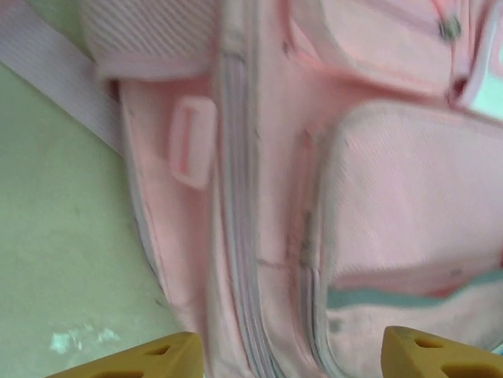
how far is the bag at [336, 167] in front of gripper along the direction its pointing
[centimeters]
about 8.6 centimeters
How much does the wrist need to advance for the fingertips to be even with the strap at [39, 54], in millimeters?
about 95 millimeters
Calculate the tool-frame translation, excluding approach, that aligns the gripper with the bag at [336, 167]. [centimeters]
right: 2.2 centimeters, then up: 2.0 centimeters
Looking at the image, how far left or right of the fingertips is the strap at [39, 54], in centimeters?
left: 10.7 centimeters
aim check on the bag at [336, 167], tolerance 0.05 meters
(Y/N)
Y
